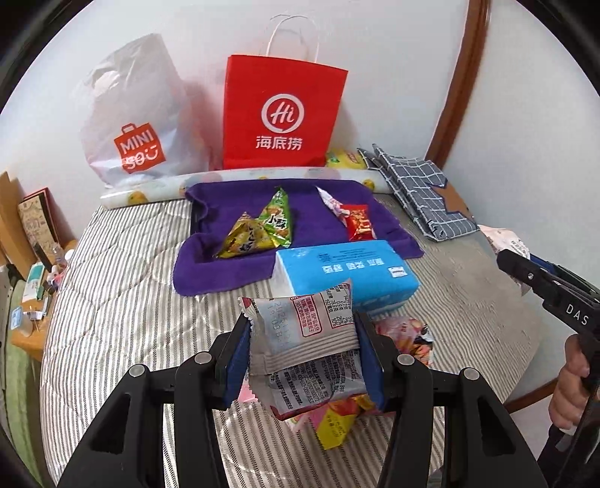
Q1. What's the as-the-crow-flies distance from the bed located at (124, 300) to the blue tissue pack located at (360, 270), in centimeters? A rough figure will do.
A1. 29 cm

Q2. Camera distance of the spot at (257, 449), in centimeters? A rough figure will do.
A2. 15 cm

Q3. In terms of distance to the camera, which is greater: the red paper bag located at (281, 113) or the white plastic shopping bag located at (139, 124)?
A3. The red paper bag

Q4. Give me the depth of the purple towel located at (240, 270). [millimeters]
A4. 260 mm

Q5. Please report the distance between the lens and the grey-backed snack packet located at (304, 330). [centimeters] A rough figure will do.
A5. 10 cm

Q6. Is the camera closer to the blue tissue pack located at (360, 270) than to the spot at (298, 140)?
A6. Yes

